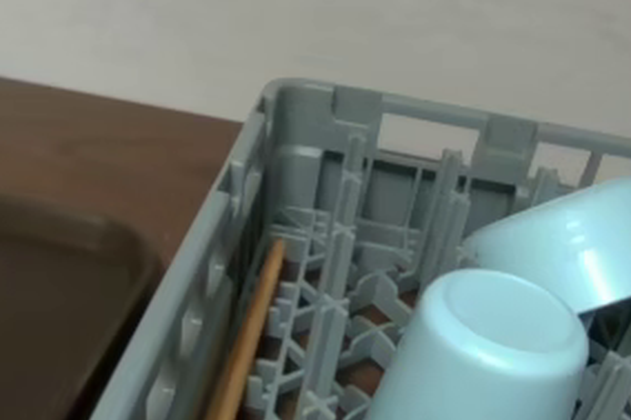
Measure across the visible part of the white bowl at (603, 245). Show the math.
Real size ≈ 5.0 cm
Opposite edges: (570, 194), (607, 303)
Apparent size = √((607 − 570)² + (303 − 194)²) = 115 px
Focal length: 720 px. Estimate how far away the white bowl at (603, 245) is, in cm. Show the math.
Depth = focal length × real size / apparent size = 720 × 5.0 / 115 = 31.3 cm
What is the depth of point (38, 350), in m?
0.348
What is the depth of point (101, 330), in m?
0.366
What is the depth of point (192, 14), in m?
0.582
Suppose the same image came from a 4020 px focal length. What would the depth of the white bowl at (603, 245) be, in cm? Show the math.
Depth = focal length × real size / apparent size = 4020 × 5.0 / 115 = 174.8 cm
